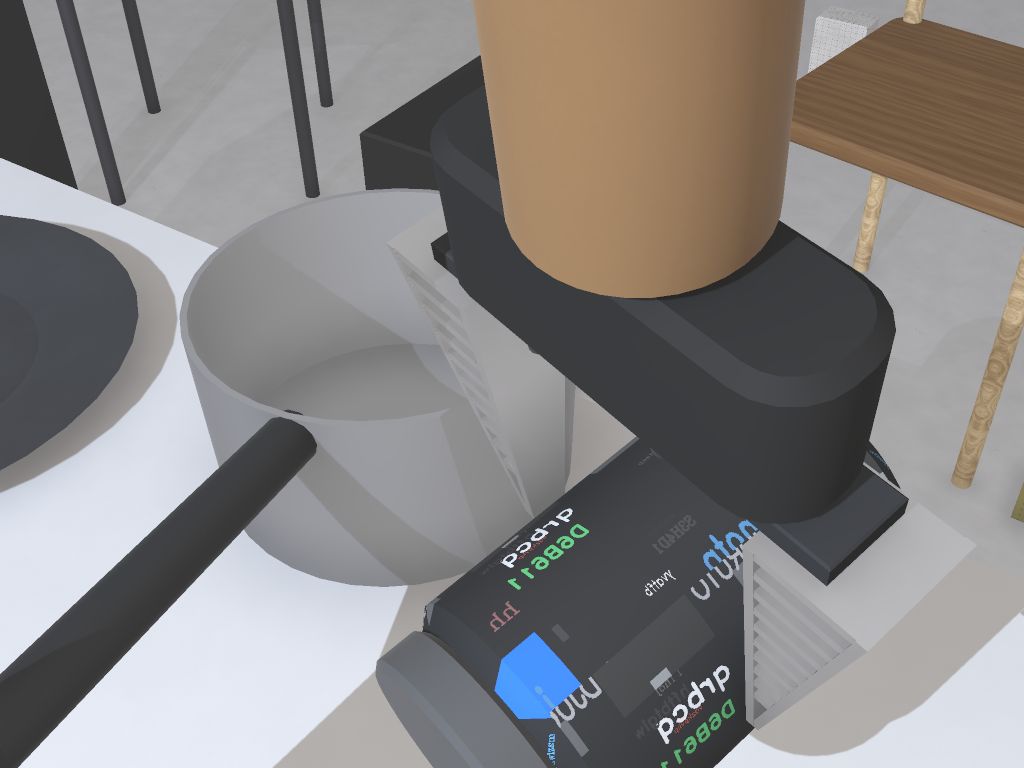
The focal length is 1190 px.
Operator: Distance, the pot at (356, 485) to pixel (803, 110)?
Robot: Estimated: 50.8 inches.
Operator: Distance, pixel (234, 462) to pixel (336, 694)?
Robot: Estimated: 4.3 inches.
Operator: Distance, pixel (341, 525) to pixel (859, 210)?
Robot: Estimated: 77.1 inches.
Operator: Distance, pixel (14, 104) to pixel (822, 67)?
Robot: Estimated: 52.7 inches.
